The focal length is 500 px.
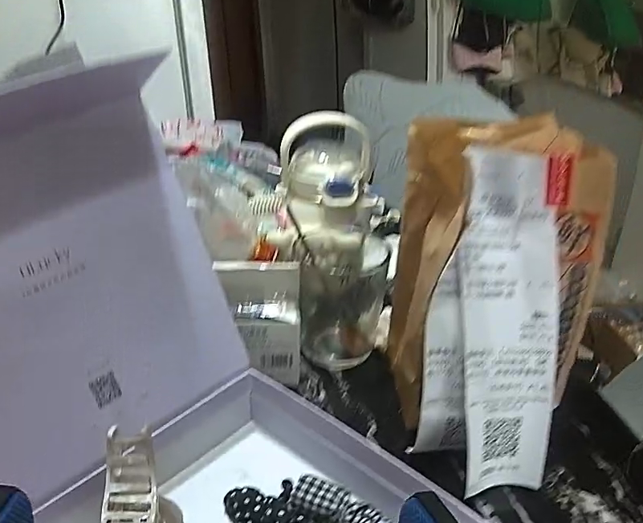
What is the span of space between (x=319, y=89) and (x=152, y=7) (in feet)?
8.601

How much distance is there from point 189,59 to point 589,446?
0.910 meters

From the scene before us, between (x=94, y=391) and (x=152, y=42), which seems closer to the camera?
(x=94, y=391)

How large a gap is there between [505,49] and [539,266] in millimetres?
1818

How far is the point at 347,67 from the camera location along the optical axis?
2977 millimetres

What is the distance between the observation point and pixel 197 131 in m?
0.863

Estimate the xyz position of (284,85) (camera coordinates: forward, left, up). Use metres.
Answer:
(3.651, 0.229, 1.365)

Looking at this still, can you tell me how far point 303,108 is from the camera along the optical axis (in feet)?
11.664

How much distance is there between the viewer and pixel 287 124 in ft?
12.383

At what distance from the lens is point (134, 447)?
0.270 m

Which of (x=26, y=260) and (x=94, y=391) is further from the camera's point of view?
(x=94, y=391)

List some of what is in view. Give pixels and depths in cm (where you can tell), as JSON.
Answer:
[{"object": "lilac gift box", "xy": [319, 422], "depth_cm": 33.6}, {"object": "glass cup", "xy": [343, 310]}]

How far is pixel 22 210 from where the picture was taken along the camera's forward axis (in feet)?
0.843

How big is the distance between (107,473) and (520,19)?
6.777ft

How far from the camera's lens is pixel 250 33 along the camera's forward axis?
3.596 m

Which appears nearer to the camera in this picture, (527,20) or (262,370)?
(262,370)

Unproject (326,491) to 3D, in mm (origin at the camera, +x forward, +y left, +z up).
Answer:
(300, -8, -149)

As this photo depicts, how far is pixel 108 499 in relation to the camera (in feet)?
0.828
